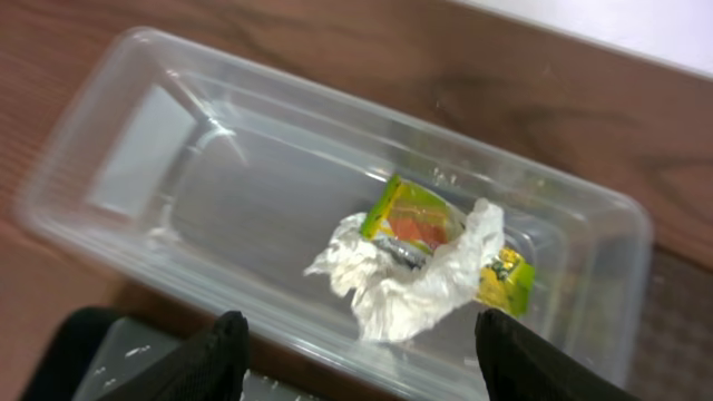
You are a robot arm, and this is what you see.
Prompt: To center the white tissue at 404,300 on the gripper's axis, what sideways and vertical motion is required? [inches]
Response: right by 1.2, down by 3.7

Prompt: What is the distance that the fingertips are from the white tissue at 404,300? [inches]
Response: 6.0

